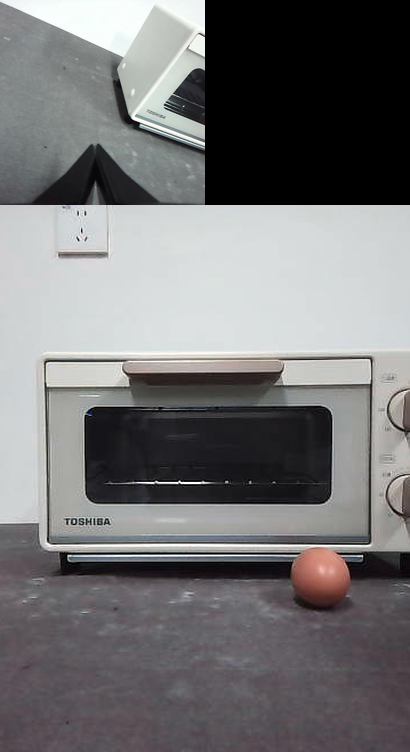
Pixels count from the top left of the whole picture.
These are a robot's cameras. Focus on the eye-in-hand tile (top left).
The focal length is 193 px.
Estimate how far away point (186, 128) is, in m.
0.380
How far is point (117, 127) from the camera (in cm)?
36.6
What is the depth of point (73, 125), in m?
0.316
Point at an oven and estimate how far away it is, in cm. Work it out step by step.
Position in the image: (156, 68)
Opposite edges: (164, 136), (202, 30)
Apparent size = sqrt((202 - 164)**2 + (136 - 30)**2) = 113 px
Real size ~ 20.0 cm
Distance = focal length * real size / apparent size = 193 * 20.0 / 113 = 34.2 cm
